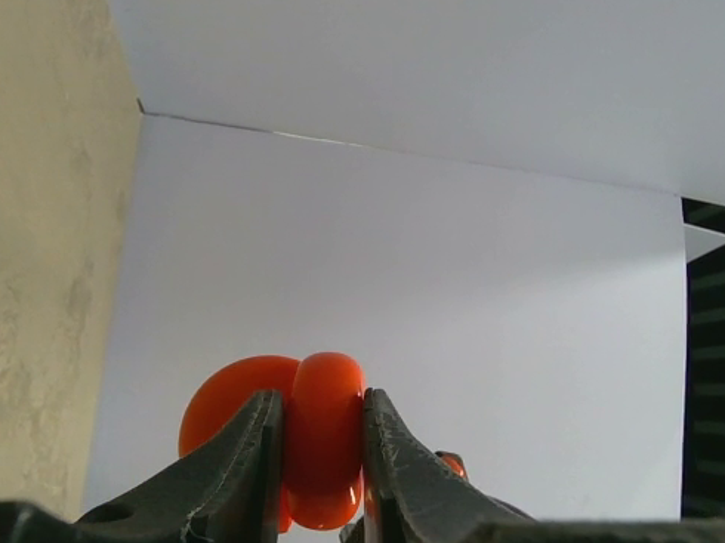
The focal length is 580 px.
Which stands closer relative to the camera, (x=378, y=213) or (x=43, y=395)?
(x=43, y=395)

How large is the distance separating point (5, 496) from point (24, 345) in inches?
4.78

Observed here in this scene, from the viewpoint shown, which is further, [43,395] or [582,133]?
[582,133]

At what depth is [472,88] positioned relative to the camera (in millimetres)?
756

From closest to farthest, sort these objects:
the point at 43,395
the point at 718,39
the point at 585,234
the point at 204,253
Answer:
the point at 43,395, the point at 718,39, the point at 204,253, the point at 585,234

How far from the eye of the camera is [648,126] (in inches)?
32.19

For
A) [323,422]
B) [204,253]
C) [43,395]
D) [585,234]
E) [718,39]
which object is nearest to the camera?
[323,422]

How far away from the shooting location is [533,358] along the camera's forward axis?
90.6 cm

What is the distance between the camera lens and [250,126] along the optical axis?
87.9cm

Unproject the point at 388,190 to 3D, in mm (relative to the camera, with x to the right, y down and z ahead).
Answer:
(40, -127, 915)

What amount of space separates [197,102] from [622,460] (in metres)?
0.85

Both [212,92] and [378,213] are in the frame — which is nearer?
[212,92]

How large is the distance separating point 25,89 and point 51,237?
0.13 meters

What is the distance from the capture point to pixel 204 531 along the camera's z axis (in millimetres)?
61

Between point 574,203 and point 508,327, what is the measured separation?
0.25 m

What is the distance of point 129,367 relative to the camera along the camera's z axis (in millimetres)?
755

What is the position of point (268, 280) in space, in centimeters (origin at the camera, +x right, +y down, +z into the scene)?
(-13.6, 1.3, 83.0)

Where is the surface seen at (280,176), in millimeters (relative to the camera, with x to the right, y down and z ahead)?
(-125, -142, 879)

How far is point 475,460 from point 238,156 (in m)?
0.58

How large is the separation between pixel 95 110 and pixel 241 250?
294mm

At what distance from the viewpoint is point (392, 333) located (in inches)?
33.70

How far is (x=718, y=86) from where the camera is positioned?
72.0 centimetres

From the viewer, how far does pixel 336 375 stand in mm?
144
